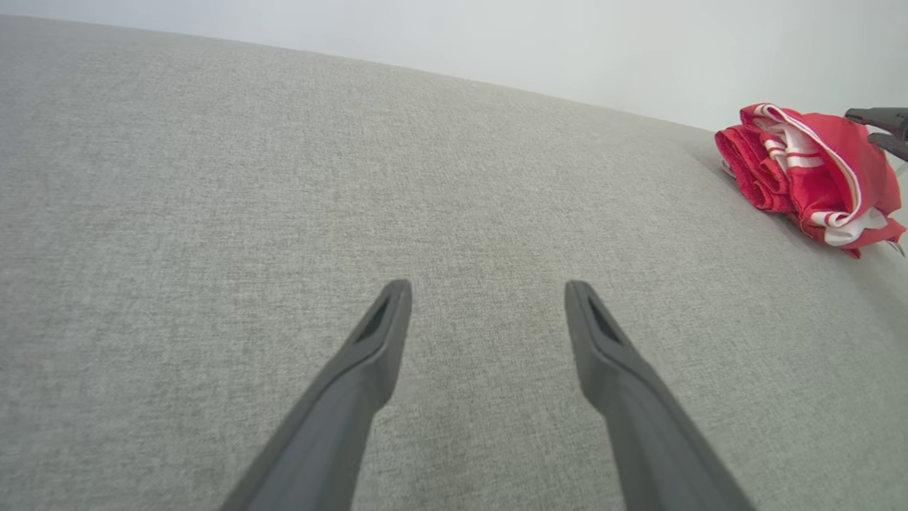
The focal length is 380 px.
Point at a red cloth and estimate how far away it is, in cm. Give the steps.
Position in the image: (813, 174)
Edges: (736, 126), (891, 211)
Size in the image = sqrt((891 - 736)^2 + (211 - 126)^2) = 177 px
Physical size ≈ 15.1 cm
Distance from the camera = focal length * physical size / size in the image = 380 * 15.1 / 177 = 32.4 cm
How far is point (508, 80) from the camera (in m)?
0.538
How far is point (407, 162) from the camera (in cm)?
22.0
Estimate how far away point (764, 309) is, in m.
0.230
